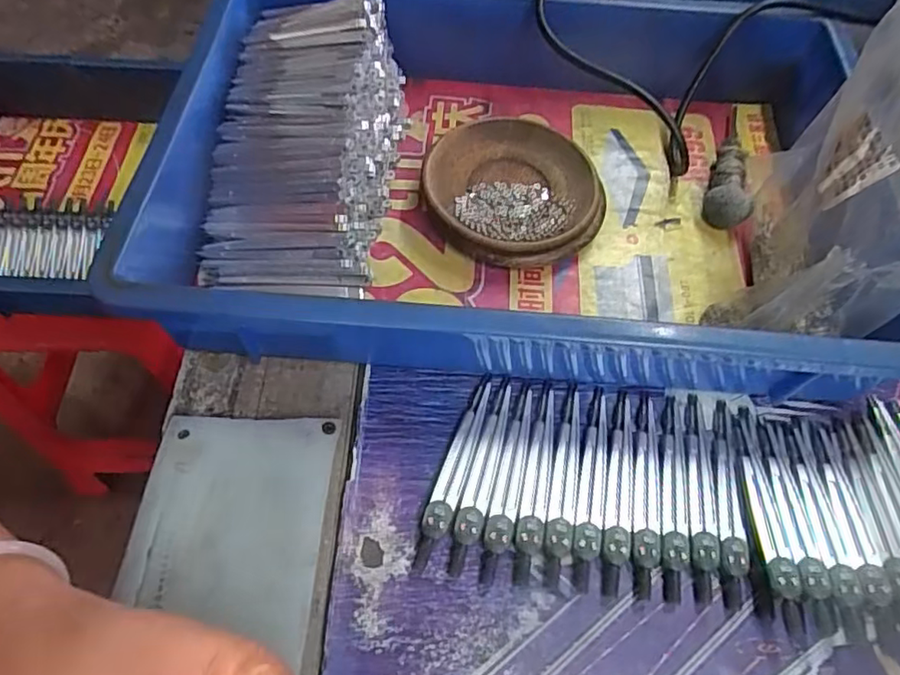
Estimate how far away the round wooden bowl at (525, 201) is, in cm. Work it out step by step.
Edges: (421, 192), (605, 193)
Actual span ≈ 12.6 cm
Span in the image = sqrt((605 - 421)^2 + (193 - 192)^2) = 184 px
Focal length ≈ 600 px
Distance = focal length * actual span / span in the image = 600 * 12.6 / 184 = 41.1 cm
